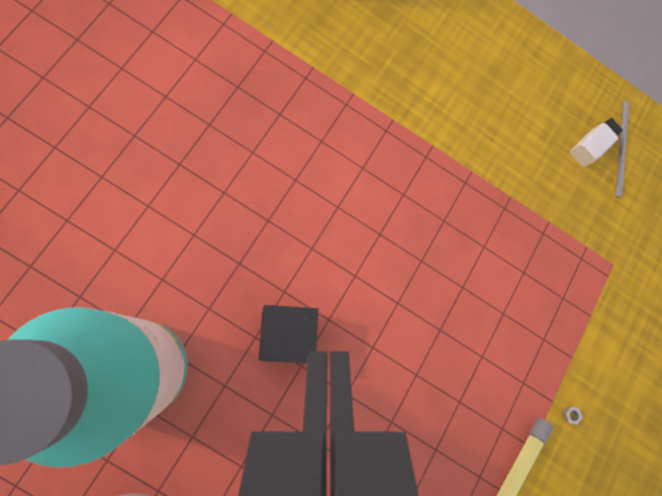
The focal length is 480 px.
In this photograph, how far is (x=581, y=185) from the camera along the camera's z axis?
0.333m

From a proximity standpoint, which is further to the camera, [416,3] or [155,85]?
[416,3]

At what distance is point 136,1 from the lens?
0.301m

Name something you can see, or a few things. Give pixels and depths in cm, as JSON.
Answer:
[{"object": "pencil", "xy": [517, 474], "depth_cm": 27.6}, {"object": "nut", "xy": [575, 415], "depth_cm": 29.8}, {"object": "cube", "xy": [287, 333], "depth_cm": 24.9}, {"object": "bottle", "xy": [63, 386], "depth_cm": 12.0}, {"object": "plug", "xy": [596, 142], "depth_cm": 32.4}]

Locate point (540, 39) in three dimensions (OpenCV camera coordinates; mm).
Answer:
(152, -152, 350)

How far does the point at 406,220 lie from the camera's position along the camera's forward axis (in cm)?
30.4

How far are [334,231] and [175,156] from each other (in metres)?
0.106

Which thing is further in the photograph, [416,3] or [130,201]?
[416,3]

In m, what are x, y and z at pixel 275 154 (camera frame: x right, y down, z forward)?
(-0.035, -0.059, 0.298)

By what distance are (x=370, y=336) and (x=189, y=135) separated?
6.45 inches

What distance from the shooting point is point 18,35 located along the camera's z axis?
0.932ft

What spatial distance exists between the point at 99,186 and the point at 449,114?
226mm

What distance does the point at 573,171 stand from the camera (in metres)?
0.334

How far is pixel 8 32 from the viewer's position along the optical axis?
283 mm

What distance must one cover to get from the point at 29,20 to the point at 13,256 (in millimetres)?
143

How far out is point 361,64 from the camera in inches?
12.64

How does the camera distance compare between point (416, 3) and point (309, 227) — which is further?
point (416, 3)

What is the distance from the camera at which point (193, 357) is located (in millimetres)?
266
